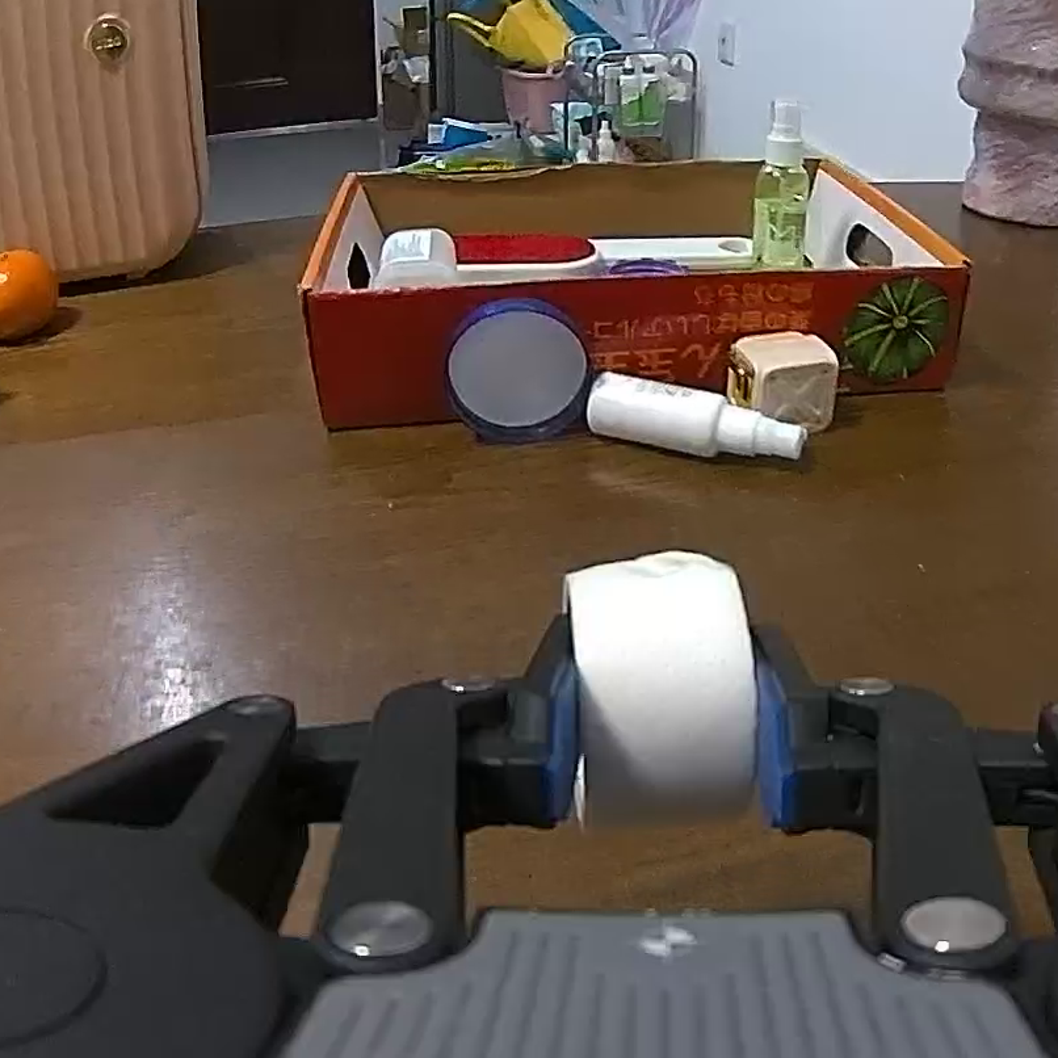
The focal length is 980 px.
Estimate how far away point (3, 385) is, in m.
0.478
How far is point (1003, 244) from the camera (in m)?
0.748
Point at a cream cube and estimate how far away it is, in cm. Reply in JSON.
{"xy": [786, 373], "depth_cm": 44.2}
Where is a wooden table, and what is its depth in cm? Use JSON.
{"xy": [20, 578], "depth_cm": 33.3}
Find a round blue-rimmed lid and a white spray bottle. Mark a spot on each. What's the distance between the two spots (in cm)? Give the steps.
Round blue-rimmed lid: pixel (517, 368), depth ≈ 43.2 cm
White spray bottle: pixel (687, 420), depth ≈ 42.9 cm
Offset across the image ≈ 7.8 cm
Depth offset = 43.2 - 42.9 = 0.3 cm
Total distance = √(offset across the image² + depth offset²) = √(7.8² + 0.3²) = 7.8 cm
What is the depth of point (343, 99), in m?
4.554
